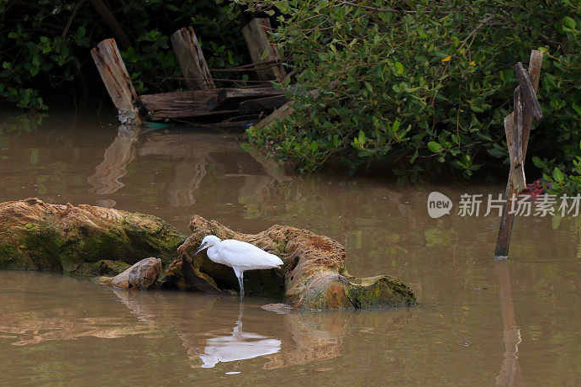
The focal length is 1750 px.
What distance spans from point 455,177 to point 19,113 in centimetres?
1418

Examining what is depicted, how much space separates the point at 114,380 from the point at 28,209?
18.8ft

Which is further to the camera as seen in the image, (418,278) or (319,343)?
(418,278)

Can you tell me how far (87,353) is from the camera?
9713 mm

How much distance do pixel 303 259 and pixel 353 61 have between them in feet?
24.4

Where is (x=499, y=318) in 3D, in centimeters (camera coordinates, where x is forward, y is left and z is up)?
(1123, -134, -80)

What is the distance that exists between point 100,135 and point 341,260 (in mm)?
16730

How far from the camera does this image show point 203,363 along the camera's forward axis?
31.0 feet

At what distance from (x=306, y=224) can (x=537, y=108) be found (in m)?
4.21

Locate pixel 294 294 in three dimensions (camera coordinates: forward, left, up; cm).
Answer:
(1226, -3, -70)

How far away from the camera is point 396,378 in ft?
29.5

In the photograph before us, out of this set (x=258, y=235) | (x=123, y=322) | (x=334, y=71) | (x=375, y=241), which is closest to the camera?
(x=123, y=322)

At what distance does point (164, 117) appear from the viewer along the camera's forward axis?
30.3 meters

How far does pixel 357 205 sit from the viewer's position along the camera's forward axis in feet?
62.2

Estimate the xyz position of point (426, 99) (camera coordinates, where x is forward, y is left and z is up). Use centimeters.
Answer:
(1974, -154, 106)

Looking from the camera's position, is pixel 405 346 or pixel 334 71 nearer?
pixel 405 346

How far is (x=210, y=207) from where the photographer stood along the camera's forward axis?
1887 cm

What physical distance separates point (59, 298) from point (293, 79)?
59.1ft

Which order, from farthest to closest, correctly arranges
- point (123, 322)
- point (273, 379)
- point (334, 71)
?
point (334, 71) > point (123, 322) > point (273, 379)

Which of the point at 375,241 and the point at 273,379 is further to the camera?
the point at 375,241

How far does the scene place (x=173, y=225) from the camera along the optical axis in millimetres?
17162

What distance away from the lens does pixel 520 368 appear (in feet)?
30.5

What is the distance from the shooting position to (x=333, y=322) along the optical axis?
1118 cm
